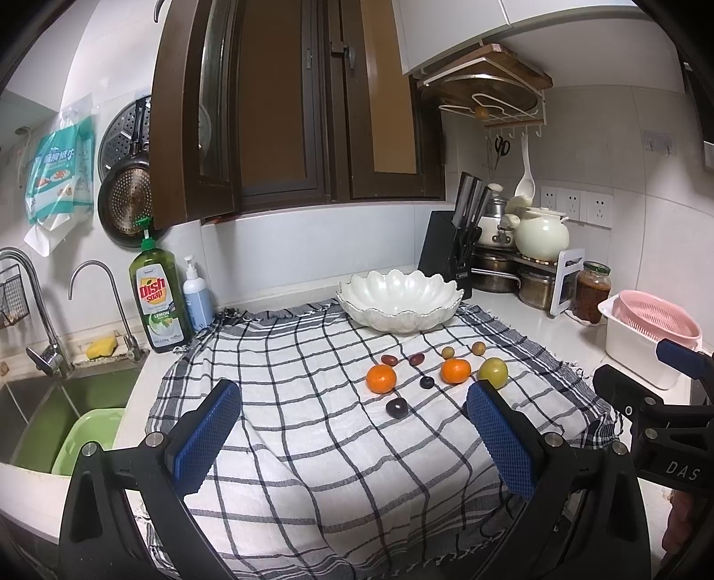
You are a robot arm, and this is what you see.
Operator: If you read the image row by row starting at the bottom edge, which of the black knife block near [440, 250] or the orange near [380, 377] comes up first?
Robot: the orange
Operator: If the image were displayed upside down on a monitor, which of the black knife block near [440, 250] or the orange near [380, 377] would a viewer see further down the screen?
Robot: the black knife block
